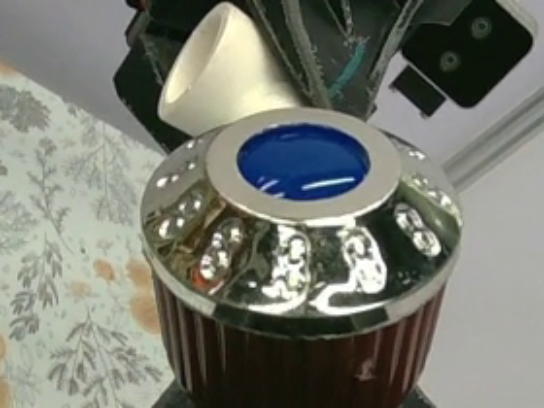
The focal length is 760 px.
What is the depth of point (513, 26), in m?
0.291
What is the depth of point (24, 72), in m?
0.797
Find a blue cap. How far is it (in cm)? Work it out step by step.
Location: (302, 160)
Opposite edges: (240, 169), (367, 155)
Size in the image = sqrt((367 - 240)^2 + (169 - 155)^2) = 128 px
Real size ≈ 1.5 cm
Distance from the camera = focal length * real size / size in the image = 760 * 1.5 / 128 = 8.9 cm
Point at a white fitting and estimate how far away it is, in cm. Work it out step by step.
Location: (224, 78)
Opposite edges: (160, 117), (268, 49)
Size in the image = sqrt((268 - 160)^2 + (117 - 49)^2) = 128 px
Real size ≈ 3.1 cm
Distance from the camera = focal length * real size / size in the image = 760 * 3.1 / 128 = 18.4 cm
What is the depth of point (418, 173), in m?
0.091
